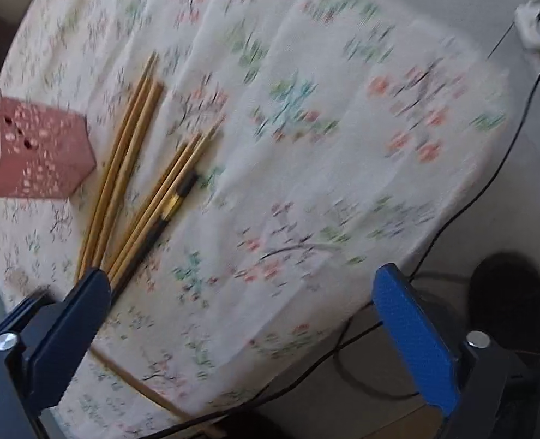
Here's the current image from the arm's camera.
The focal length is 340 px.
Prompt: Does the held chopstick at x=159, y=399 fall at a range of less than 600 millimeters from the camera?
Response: Yes.

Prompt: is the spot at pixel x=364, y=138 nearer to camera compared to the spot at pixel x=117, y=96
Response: Yes.

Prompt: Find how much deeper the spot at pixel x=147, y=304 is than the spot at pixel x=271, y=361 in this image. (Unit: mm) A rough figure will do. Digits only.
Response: 47

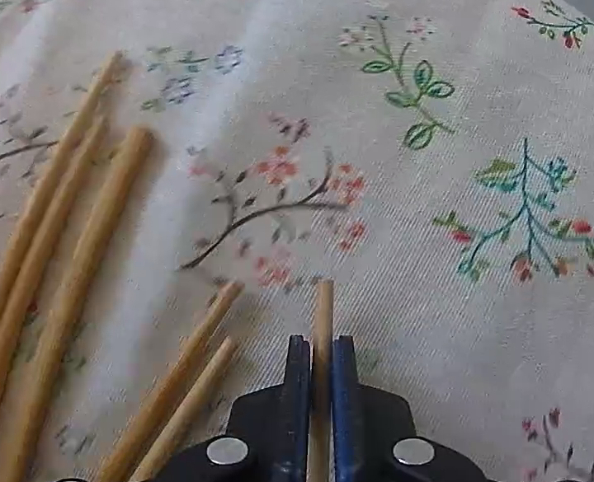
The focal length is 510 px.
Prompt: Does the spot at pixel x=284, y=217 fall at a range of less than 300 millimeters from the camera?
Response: Yes.

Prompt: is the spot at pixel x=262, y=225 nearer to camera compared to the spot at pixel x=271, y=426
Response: No.

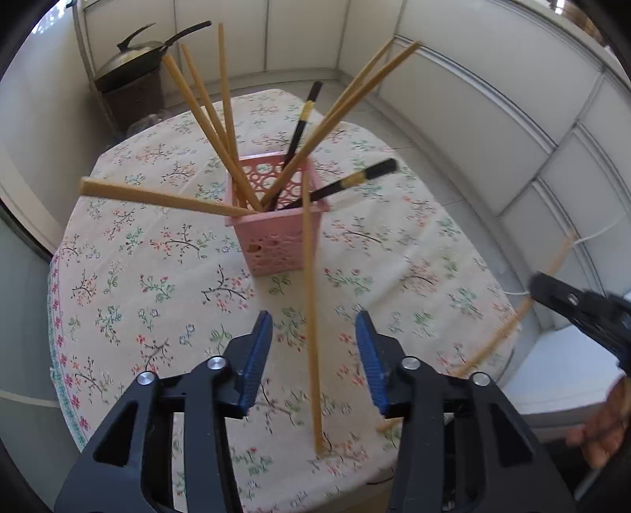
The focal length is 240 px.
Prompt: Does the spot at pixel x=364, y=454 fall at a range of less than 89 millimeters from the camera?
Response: No.

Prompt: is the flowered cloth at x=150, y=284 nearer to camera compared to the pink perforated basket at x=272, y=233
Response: No.

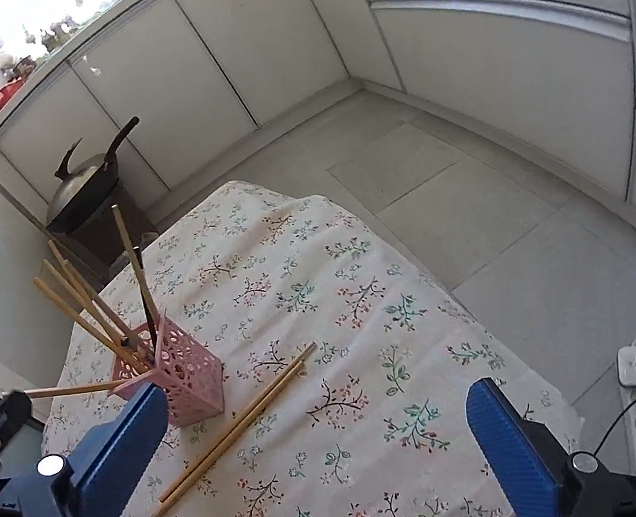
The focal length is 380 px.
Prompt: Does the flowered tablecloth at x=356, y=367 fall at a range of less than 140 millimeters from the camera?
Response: No.

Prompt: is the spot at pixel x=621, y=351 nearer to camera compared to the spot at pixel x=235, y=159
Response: Yes.

